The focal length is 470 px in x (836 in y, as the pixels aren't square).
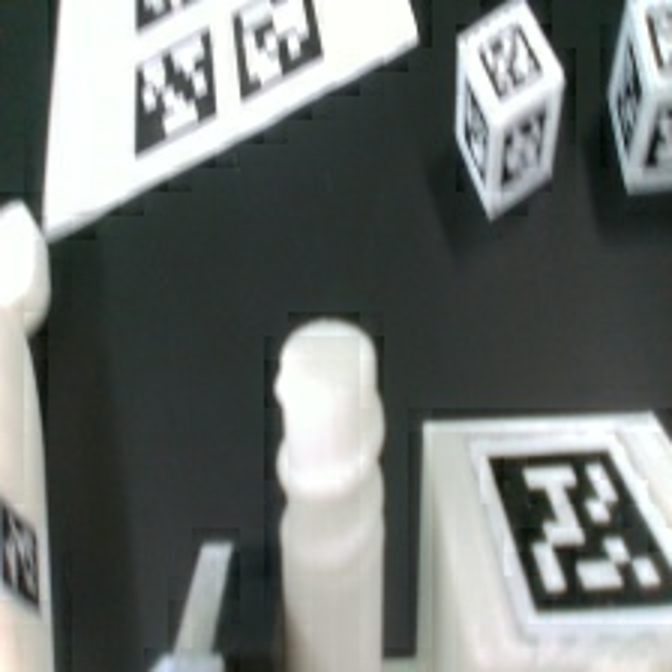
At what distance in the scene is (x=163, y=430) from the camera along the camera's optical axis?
0.664ft

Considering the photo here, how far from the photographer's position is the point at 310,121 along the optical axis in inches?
9.56

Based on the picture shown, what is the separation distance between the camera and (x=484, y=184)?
203 millimetres

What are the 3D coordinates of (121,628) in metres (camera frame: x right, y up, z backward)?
(-0.083, -0.063, -0.179)

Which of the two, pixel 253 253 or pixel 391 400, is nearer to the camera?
pixel 391 400

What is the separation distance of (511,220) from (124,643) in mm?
182

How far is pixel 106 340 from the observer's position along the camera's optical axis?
0.729ft

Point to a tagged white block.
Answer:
(556,511)

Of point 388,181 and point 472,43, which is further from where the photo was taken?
point 388,181

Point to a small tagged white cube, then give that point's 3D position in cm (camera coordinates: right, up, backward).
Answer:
(505, 109), at (6.4, 4.8, -18.3)

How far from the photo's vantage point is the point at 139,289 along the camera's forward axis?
8.97 inches

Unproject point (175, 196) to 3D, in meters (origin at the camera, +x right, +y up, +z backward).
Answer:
(-0.084, 0.038, -0.242)

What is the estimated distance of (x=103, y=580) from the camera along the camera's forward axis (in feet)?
0.612

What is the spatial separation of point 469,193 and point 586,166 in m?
0.050

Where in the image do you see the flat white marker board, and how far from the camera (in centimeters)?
(211, 76), 26.2 centimeters

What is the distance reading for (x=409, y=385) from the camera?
0.620 ft

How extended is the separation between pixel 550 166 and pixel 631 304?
0.046 meters

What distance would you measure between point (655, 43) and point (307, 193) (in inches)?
5.74

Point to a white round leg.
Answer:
[325,451]

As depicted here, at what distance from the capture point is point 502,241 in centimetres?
20.2
